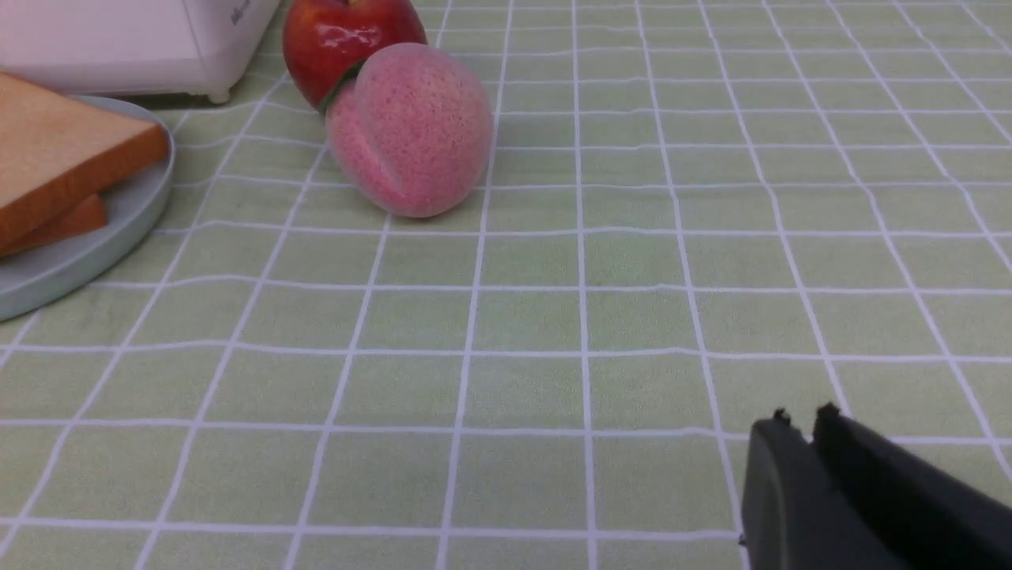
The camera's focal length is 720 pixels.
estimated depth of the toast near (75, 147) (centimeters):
35.3
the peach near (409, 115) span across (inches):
2.8
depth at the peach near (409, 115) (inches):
12.5
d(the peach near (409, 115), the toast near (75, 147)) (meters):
0.173
